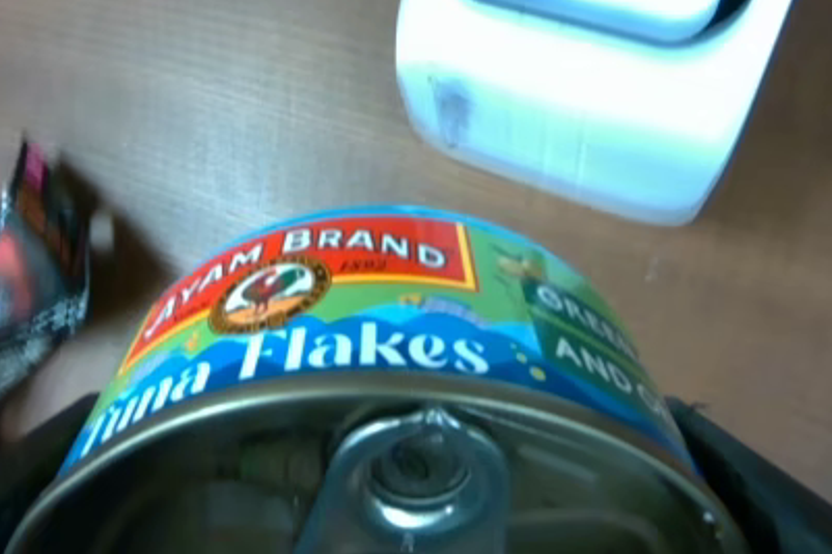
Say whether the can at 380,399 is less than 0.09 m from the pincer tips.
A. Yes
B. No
A. Yes
